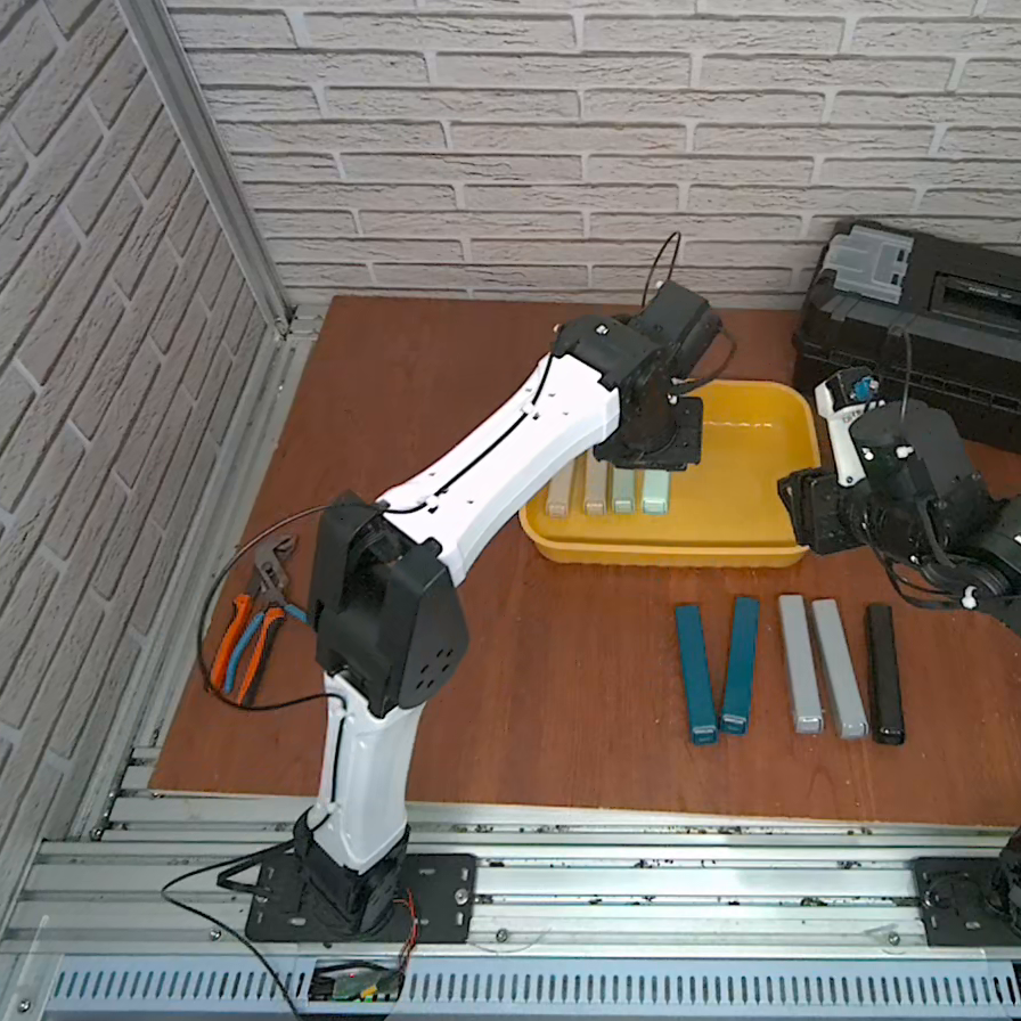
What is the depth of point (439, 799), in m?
0.823
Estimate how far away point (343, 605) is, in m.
0.525
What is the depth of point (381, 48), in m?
0.959
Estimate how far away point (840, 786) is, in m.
0.825
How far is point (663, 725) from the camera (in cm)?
86.1
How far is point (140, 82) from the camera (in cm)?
92.1
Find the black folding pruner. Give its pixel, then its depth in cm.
(881, 620), 90.1 cm
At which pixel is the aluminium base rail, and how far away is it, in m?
(166, 905), 0.679 m
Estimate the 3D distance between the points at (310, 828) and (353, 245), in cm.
78.7
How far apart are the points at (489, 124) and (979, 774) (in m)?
0.918
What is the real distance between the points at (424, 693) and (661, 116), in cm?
75.2
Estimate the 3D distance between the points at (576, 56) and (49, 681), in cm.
84.7
